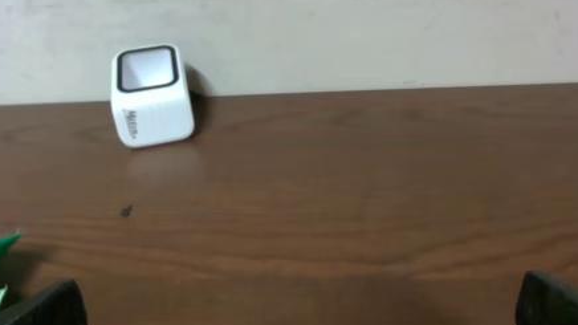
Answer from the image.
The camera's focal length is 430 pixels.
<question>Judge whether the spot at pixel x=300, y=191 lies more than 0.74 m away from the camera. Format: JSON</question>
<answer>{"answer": false}</answer>
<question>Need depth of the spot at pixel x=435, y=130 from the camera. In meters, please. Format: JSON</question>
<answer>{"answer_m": 0.489}</answer>
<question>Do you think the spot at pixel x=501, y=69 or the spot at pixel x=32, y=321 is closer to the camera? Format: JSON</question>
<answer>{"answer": "spot at pixel x=32, y=321"}</answer>
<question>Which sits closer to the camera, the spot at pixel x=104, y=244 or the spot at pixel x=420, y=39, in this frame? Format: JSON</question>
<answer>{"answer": "spot at pixel x=104, y=244"}</answer>
